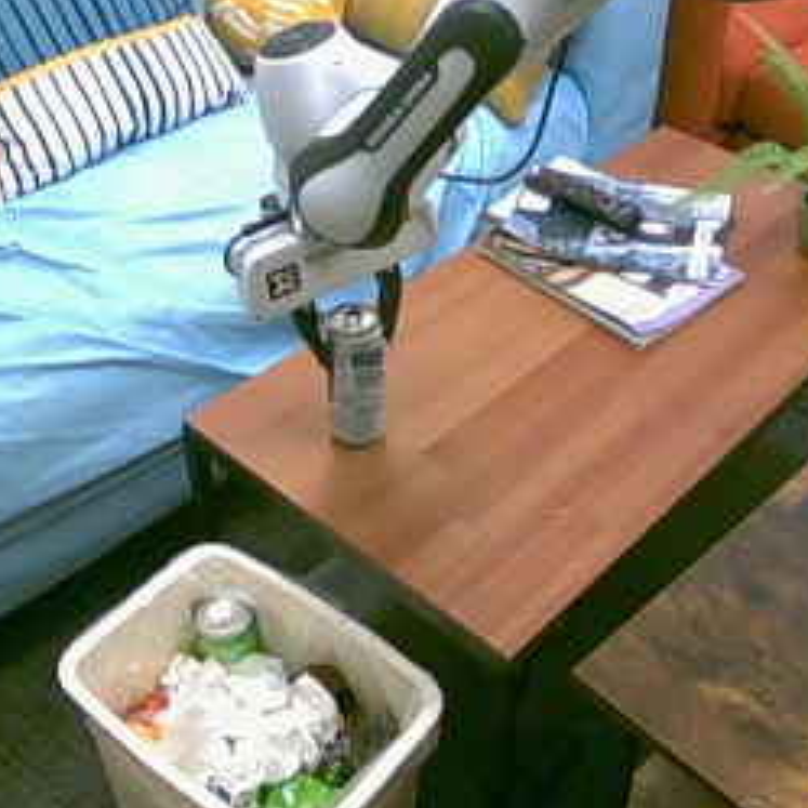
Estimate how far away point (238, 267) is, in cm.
114.8
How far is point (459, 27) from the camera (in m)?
0.885
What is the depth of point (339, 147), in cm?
96.8
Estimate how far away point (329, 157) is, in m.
0.974
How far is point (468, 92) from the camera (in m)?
0.907
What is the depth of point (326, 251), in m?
1.175
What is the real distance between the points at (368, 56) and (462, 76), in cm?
17.7
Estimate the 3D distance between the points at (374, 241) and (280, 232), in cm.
17.5
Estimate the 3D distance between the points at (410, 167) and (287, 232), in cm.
23.5
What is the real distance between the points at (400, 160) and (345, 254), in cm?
24.8
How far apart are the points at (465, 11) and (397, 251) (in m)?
0.374
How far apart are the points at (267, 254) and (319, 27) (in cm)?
20.7
